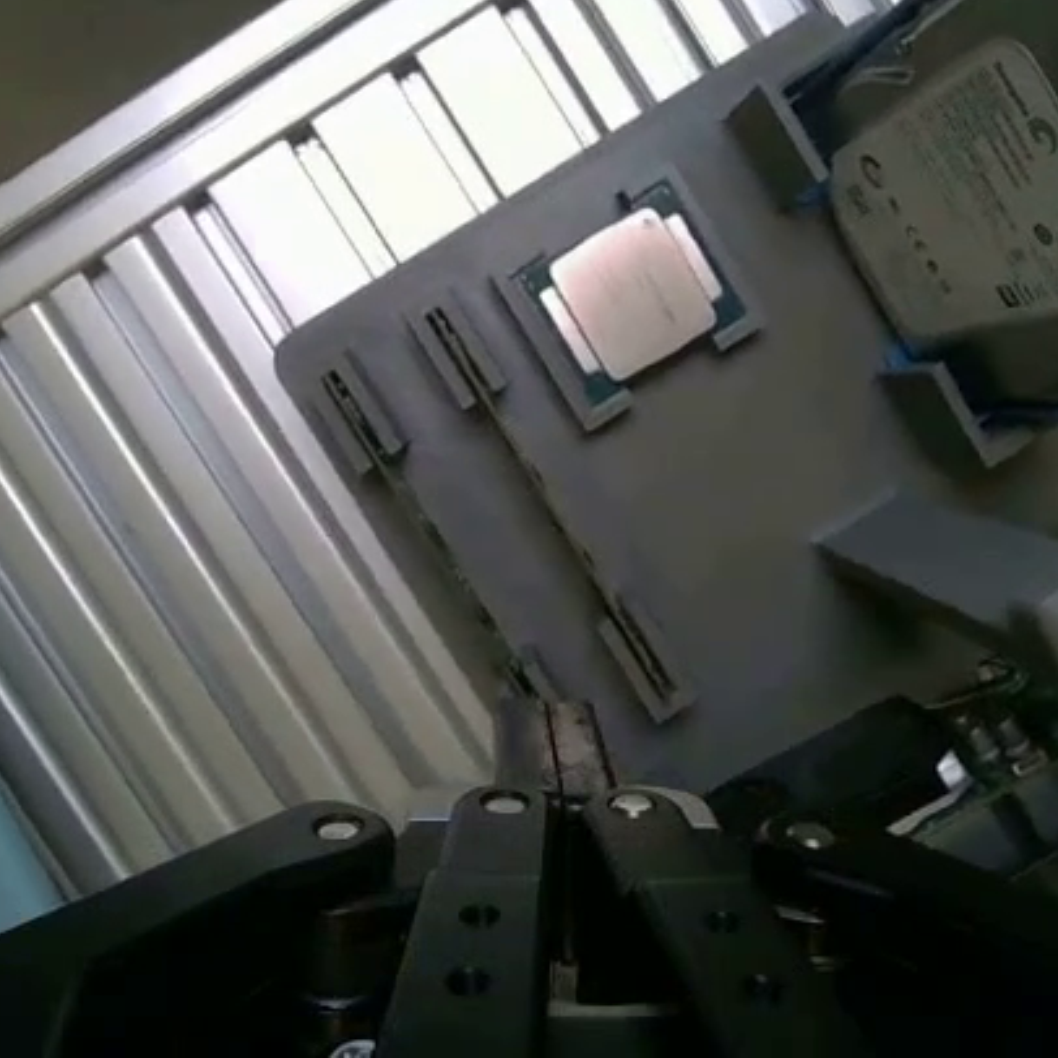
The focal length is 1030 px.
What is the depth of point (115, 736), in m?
0.34
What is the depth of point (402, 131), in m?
0.33
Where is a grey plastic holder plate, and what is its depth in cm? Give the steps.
Location: (694, 483)
Edges: (439, 617), (891, 337)
Size in the image = √((891 - 439)² + (617 - 337)²) = 532 px
True size ≈ 16.9 cm
Distance = focal length · true size / size in the image = 1030 · 16.9 / 532 = 32.7 cm
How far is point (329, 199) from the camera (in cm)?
33.4
